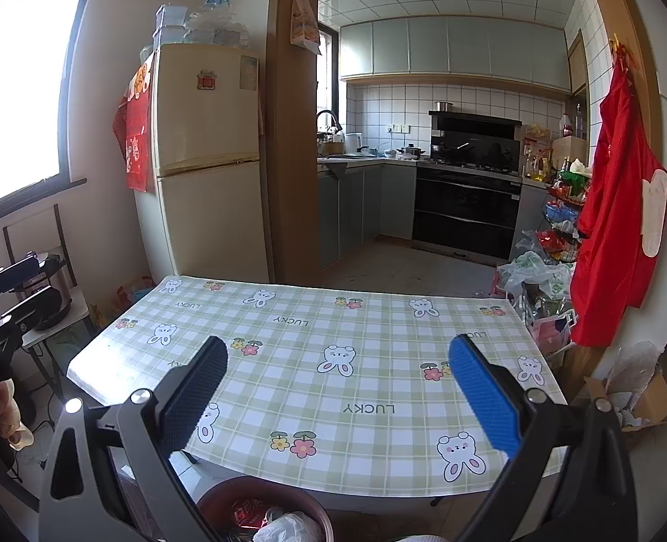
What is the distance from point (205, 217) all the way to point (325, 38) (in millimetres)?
2565

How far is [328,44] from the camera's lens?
2.202 m

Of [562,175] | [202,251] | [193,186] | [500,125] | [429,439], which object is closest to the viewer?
[429,439]

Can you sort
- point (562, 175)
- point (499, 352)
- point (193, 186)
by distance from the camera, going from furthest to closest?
point (562, 175), point (193, 186), point (499, 352)

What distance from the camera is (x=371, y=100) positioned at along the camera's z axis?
260.3 cm

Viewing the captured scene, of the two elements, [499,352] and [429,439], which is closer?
[429,439]

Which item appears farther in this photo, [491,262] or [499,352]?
[491,262]

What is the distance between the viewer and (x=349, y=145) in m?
2.570

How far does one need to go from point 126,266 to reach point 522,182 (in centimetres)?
273.6

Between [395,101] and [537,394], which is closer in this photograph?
[537,394]

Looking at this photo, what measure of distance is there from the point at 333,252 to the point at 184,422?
1.891m

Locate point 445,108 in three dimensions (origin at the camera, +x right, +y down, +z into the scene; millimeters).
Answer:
(1053, -1534, 2133)

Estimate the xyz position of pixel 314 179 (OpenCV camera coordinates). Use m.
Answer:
(-0.101, -0.479, 1.397)

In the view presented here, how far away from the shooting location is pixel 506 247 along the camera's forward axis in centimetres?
197.8

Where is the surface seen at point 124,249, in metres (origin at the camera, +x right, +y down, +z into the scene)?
(-1.147, -0.108, 1.195)

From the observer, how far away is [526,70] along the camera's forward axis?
1.414 m

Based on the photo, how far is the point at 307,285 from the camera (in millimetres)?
1591

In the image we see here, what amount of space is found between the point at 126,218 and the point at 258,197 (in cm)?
78.2

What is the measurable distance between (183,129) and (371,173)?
1648 mm

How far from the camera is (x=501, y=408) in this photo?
7.0 cm

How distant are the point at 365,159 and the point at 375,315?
1635 mm

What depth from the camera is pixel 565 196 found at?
1.132 meters

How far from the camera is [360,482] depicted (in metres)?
0.327
